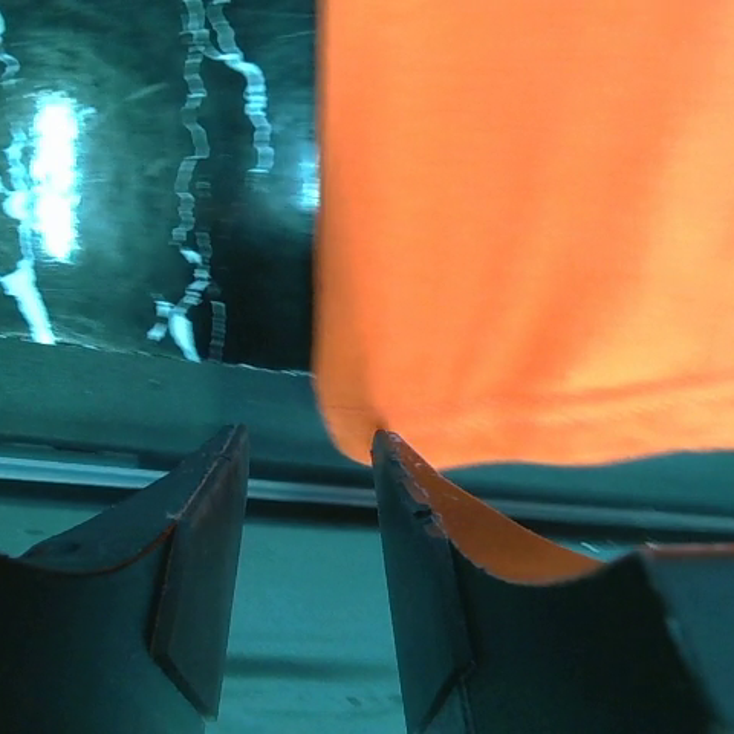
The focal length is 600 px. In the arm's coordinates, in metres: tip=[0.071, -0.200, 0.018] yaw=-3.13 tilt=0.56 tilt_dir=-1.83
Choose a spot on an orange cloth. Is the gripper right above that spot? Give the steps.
Orange cloth: pixel (561, 228)
Where the gripper would land: (298, 417)
Gap right in the image ≈ 0.056 m
Gap up in the image ≈ 0.054 m
Image right, in the arm's axes = (cos(yaw), sin(yaw)) = (cos(-3.13), sin(-3.13)) = (-1.000, -0.012)
Image up, in the arm's axes = (-sin(yaw), cos(yaw)) = (0.012, -1.000)
Move = gap right · image right + gap up · image up = 0.056 · (-1.000, -0.012) + 0.054 · (0.012, -1.000) = (-0.055, -0.055) m
Target = tip + move = (0.071, -0.200) + (-0.055, -0.055) = (0.016, -0.255) m
Length of the move = √((-0.055)² + (-0.055)²) = 0.078 m
Lined up (within 0.02 m)? 0.078 ≥ 0.02, so no
